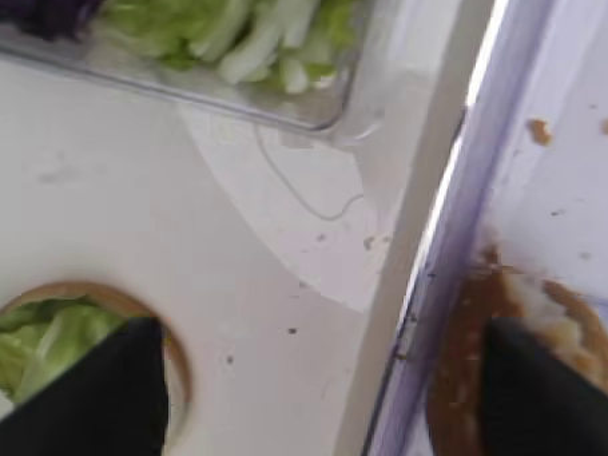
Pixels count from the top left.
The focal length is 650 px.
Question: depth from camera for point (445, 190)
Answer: approximately 25.2 cm

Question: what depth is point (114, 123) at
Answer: approximately 25.6 cm

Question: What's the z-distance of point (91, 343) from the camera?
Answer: approximately 25.8 cm

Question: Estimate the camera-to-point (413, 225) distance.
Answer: approximately 25.9 cm

